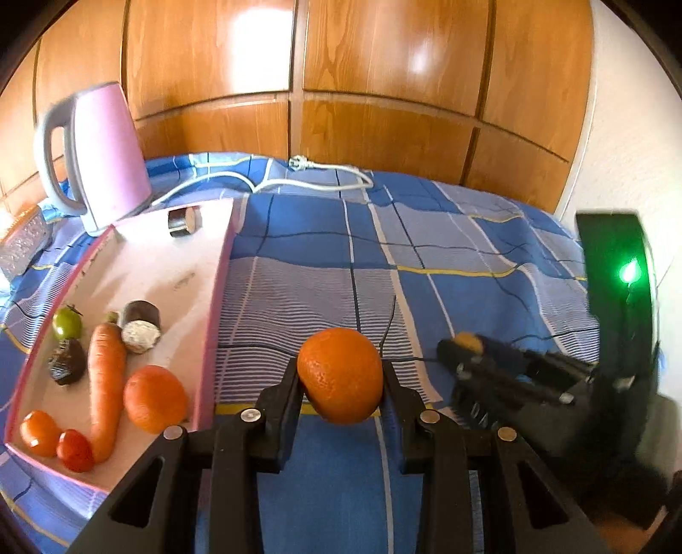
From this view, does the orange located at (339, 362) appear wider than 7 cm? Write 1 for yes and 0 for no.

0

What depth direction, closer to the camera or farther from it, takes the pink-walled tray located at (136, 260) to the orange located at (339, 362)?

closer

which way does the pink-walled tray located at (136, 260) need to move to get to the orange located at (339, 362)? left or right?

right

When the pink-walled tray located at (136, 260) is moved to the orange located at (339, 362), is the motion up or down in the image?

down

